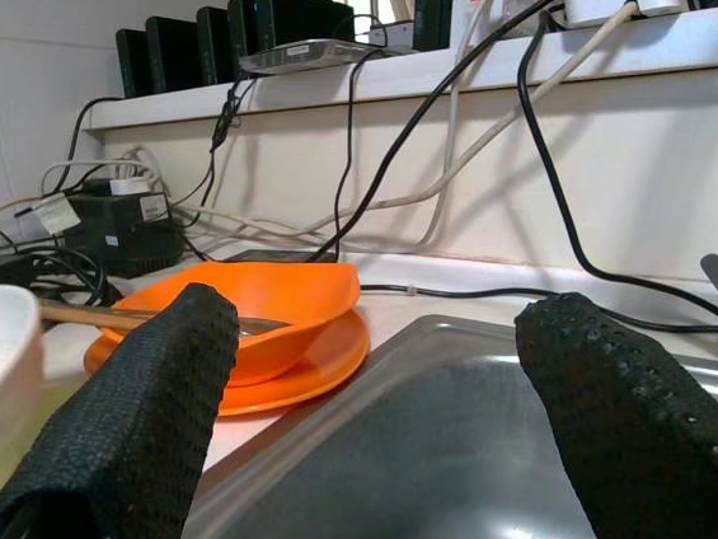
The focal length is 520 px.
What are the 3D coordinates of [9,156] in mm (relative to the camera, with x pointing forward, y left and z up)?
(717, 506, 163)

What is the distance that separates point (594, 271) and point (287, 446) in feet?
0.834

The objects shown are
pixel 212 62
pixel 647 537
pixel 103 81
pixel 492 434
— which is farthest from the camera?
pixel 103 81

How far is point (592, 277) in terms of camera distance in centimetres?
44.9

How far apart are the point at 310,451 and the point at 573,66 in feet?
1.023

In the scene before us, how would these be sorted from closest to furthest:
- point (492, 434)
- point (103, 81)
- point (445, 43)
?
1. point (492, 434)
2. point (445, 43)
3. point (103, 81)

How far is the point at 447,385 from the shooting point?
0.393m

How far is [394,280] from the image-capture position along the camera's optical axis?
54.6cm

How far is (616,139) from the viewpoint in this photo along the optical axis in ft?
1.366

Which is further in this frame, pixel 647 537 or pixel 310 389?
pixel 310 389

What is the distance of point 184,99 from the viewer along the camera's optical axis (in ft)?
2.191

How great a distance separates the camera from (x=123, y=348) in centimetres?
7.3

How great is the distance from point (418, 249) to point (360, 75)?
18.9 centimetres

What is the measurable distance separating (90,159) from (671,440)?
910mm

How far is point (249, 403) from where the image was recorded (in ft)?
1.069

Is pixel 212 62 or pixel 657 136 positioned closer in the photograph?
pixel 657 136

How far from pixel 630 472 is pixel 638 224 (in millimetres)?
409

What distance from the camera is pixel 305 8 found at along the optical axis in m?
0.649

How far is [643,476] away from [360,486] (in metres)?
0.301

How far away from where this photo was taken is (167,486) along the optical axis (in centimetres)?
6.7

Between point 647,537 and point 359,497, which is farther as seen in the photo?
point 359,497

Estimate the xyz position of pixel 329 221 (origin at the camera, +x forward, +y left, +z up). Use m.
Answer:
(0.569, 0.034, 0.053)

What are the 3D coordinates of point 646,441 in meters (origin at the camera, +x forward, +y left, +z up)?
(0.067, -0.038, -0.023)
